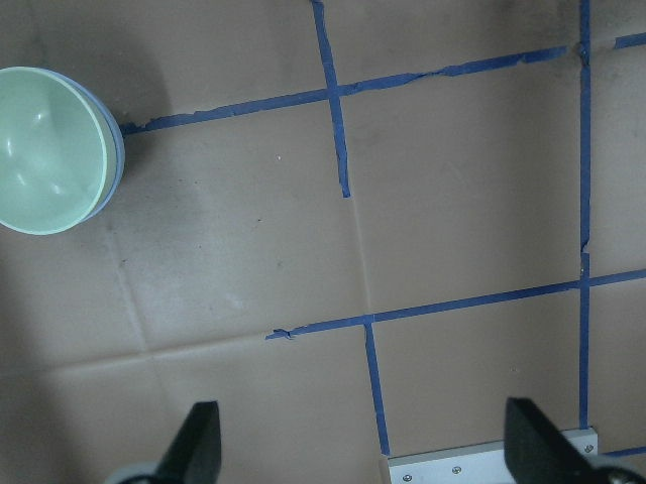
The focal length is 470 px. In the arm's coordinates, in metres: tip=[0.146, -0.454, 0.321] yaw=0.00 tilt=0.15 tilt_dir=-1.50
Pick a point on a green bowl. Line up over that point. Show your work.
Green bowl: pixel (59, 143)
Spot straight below the gripper: (334, 222)
Offset right in the image ≈ -0.256 m
Offset up in the image ≈ 0.084 m
Image right, in the arm's axes = (cos(yaw), sin(yaw)) = (cos(0.00), sin(0.00)) = (1.000, 0.000)
Image up, in the arm's axes = (-sin(yaw), cos(yaw)) = (0.000, 1.000)
Move = offset right × image right + offset up × image up = -0.256 × (1.000, 0.000) + 0.084 × (0.000, 1.000) = (-0.256, 0.084) m
New position = tip + move = (0.146, -0.454) + (-0.256, 0.084) = (-0.110, -0.370) m
Length of the move = √((-0.256)² + 0.084²) = 0.269 m
Lined up before moving (within 0.02 m)? 0.269 ≥ 0.02, so no
